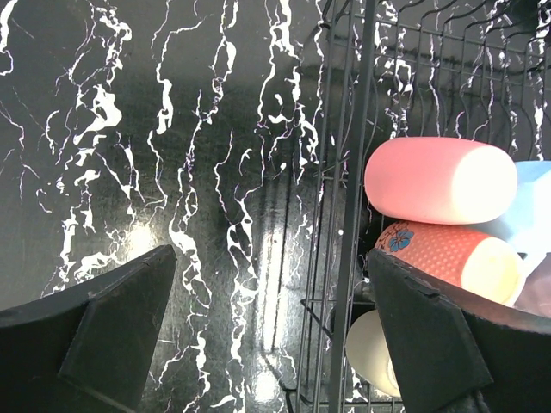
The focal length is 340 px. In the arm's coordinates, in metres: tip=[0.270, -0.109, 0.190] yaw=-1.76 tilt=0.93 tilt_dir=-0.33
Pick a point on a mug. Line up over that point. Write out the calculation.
Mug: at (467, 258)
Where the gripper would land: (238, 237)
Gap right in the picture ≈ 0.148 m
Gap up in the picture ≈ -0.009 m
Picture right, in the arm's axes = (cos(yaw), sin(yaw)) = (cos(-1.76), sin(-1.76)) = (-0.188, -0.982)
Picture up, in the arm's axes = (-sin(yaw), cos(yaw)) = (0.982, -0.188)
Move = gap right × picture right + gap up × picture up = 0.148 × (-0.188, -0.982) + (-0.009) × (0.982, -0.188) = (-0.037, -0.144) m
New position = tip + move = (0.270, -0.109) + (-0.037, -0.144) = (0.233, -0.253) m
Length of the move = √((-0.037)² + (-0.144)²) = 0.149 m
Lined up before the move (within 0.02 m)? 0.149 ≥ 0.02, so no
